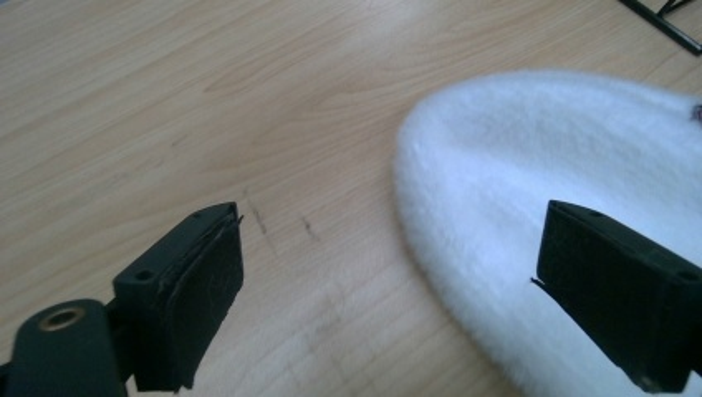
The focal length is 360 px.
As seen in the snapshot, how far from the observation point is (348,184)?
19.6cm

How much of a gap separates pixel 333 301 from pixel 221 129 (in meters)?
0.124

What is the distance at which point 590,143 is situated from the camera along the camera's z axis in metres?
0.169

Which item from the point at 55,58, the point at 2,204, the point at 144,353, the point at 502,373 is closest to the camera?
the point at 144,353

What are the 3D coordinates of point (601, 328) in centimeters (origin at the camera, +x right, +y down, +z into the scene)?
(5.5, 2.8, 7.8)

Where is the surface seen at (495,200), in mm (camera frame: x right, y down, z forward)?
(71, 1, 176)

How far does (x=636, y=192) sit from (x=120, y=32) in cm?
33.8

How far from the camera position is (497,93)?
17.9 cm

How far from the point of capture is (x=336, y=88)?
0.224 metres

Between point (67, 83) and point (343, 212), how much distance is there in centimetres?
21.6

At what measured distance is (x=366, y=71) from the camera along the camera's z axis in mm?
227

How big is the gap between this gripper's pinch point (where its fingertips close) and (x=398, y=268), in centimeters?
6.9

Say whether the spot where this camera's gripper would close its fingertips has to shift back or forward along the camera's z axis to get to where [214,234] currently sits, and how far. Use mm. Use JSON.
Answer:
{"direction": "back", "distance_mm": 33}

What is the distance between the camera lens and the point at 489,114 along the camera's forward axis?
0.181 metres

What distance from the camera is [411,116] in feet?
0.669

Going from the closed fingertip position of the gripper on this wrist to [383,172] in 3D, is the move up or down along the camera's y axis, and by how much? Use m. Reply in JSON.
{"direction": "up", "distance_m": 0.022}

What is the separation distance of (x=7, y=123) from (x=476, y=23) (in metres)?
0.314

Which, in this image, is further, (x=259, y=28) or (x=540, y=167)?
(x=259, y=28)

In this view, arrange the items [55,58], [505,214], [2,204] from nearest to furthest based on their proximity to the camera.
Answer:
1. [505,214]
2. [2,204]
3. [55,58]

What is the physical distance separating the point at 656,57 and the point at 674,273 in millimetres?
223

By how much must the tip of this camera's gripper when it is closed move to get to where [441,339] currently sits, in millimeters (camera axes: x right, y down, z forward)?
(31, 56, 47)

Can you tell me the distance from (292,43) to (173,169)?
11.4 centimetres

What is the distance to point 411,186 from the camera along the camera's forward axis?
184 millimetres

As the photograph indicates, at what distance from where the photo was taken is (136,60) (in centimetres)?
24.7

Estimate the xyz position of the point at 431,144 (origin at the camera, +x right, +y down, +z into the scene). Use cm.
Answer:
(4.1, -2.8, 18.5)

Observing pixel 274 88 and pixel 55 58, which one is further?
pixel 55 58

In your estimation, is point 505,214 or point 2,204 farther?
point 2,204
